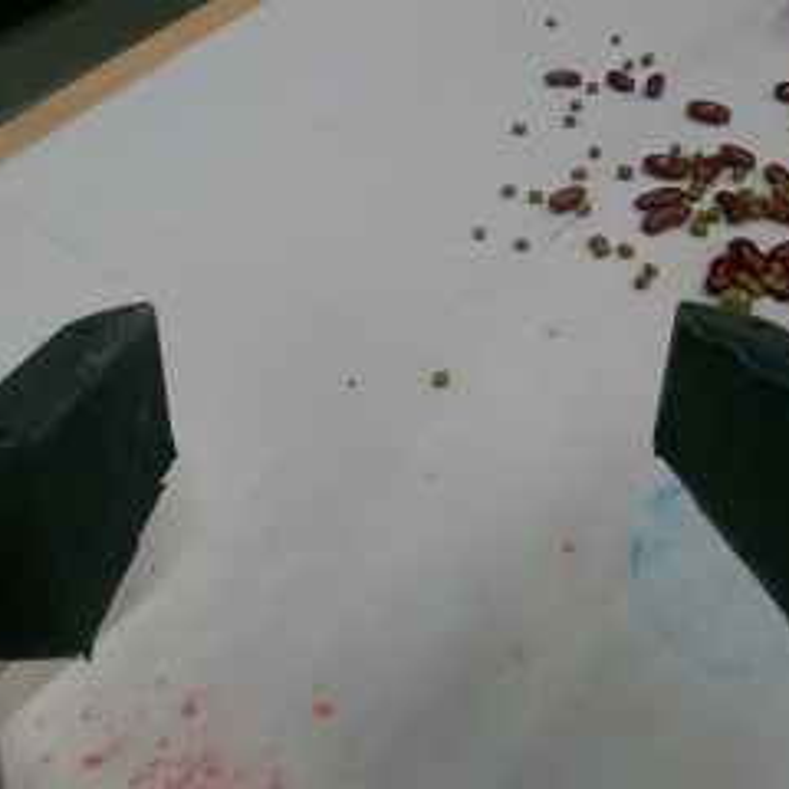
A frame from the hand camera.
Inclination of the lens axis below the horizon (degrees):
49
